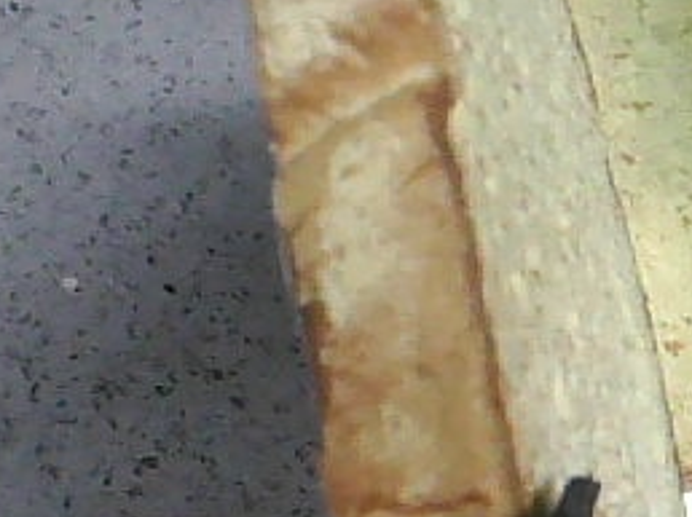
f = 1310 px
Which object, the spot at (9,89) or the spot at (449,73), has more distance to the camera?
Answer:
The spot at (9,89)
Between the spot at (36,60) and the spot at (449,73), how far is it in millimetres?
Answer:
196 millimetres
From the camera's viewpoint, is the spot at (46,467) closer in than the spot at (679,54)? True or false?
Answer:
True
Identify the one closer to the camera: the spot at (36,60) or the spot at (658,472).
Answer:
The spot at (658,472)
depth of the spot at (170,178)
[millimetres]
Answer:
299 millimetres
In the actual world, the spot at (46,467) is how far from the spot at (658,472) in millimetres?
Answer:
134 millimetres
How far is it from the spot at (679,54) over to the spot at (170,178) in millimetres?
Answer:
126 millimetres
